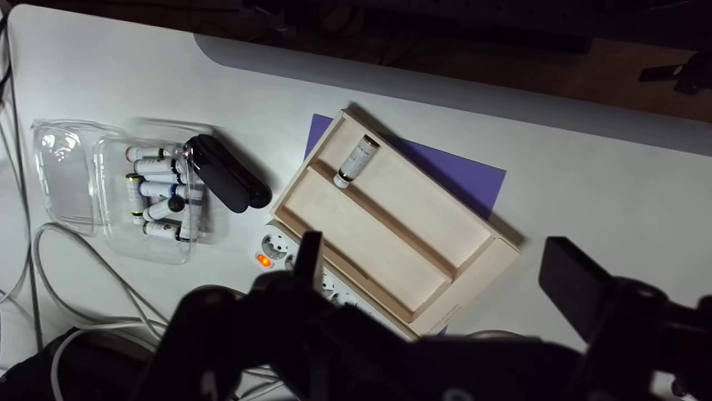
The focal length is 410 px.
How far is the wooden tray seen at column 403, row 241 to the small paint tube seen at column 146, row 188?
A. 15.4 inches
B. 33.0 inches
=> A.
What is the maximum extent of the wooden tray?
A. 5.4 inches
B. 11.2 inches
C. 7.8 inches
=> B.
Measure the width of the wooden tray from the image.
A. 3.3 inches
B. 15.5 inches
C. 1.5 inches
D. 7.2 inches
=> D.
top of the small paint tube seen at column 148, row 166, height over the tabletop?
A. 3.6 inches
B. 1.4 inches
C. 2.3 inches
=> B.
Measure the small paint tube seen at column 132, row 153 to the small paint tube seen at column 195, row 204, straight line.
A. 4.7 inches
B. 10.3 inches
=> A.
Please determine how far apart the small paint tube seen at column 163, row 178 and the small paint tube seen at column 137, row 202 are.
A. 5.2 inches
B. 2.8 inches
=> B.
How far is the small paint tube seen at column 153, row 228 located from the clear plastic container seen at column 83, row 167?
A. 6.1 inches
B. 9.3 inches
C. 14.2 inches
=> A.
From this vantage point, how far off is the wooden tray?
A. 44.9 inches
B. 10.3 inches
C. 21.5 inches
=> C.
